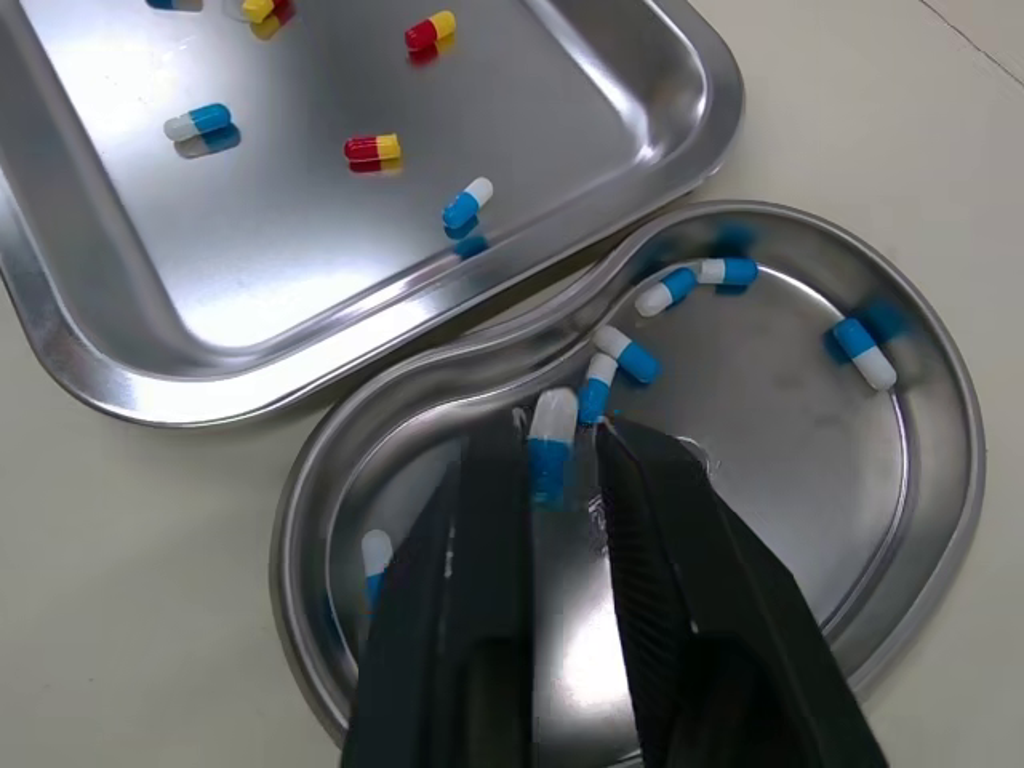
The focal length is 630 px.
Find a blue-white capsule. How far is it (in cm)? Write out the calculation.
Location: (613, 343)
Endpoints: (598, 330), (655, 377)
Size in pixels = sqrt((655 - 598)**2 + (377 - 330)**2) = 74 px
Actual size ~ 2.0 cm
Depth = focal length * actual size / size in pixels = 630 * 2.0 / 74 = 17.0 cm
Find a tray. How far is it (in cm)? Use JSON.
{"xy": [204, 288], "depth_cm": 18.2}
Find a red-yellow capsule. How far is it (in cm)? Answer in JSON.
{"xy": [436, 28], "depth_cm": 21.7}
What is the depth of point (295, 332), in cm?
17.9
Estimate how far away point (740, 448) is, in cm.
17.1
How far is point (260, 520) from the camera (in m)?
0.16
